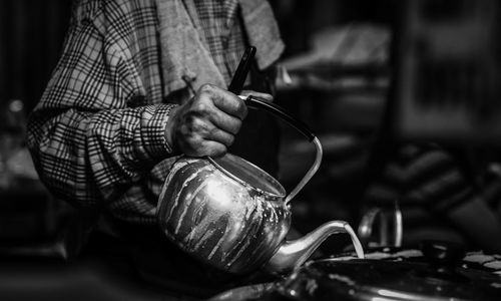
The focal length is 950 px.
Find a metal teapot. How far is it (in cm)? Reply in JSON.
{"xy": [239, 211], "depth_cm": 128.5}
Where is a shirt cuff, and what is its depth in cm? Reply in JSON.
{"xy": [157, 132], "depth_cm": 141.6}
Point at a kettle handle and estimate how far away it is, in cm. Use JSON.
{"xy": [298, 126], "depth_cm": 135.2}
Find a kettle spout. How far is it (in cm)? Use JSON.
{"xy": [309, 247], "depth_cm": 135.6}
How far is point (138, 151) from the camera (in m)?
1.463
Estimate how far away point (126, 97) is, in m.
1.583
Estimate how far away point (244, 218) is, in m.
1.290
